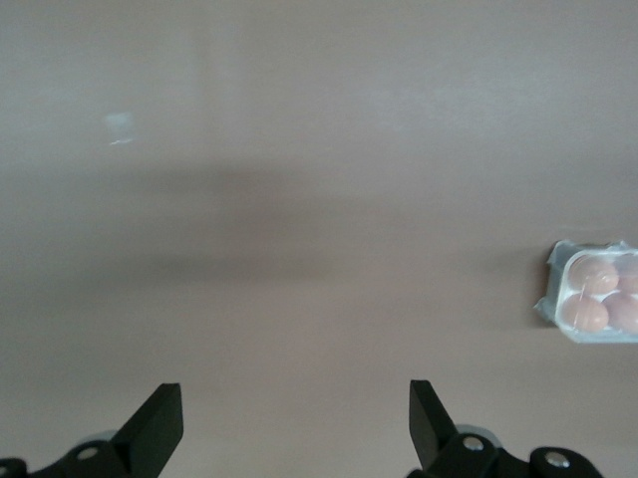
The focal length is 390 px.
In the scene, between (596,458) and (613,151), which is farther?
(596,458)

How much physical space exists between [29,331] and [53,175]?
0.646ft

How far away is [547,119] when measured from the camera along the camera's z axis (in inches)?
16.15

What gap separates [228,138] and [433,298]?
0.30m

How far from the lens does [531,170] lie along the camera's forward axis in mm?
425

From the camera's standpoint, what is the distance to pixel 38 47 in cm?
37.9

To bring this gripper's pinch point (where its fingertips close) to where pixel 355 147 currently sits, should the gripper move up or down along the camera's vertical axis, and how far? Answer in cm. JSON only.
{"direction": "up", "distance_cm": 16.4}

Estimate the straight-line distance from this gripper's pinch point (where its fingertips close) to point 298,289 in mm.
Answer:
293

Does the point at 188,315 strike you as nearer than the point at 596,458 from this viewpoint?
Yes

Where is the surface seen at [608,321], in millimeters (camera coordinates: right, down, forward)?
(322, 88, 431)

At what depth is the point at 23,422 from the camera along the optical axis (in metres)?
0.50

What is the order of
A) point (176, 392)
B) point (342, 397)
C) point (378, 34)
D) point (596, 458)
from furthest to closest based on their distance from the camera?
1. point (596, 458)
2. point (342, 397)
3. point (378, 34)
4. point (176, 392)

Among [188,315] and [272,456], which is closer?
[188,315]

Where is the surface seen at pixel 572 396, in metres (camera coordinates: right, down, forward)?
(0.333, 0.204, 0.508)

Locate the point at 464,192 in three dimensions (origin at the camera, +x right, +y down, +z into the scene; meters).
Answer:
(0.158, -0.057, 0.430)

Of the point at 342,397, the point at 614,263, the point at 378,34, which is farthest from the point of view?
the point at 342,397

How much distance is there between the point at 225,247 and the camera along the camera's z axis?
17.34 inches

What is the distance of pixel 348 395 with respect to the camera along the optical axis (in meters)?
0.50

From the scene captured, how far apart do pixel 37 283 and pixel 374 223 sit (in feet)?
1.30

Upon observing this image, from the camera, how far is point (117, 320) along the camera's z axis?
0.46 metres

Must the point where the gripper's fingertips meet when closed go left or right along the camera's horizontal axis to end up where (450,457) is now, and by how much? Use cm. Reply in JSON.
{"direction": "right", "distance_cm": 4.3}

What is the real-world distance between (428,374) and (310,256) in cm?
22.0

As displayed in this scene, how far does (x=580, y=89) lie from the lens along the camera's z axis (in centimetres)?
40.3

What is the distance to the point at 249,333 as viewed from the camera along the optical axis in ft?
1.54

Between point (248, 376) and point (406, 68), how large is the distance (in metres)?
0.40

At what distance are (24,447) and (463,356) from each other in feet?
1.93

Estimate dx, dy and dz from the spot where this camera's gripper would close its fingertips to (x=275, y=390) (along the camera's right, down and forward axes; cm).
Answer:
(-4.9, 12.7, 33.0)
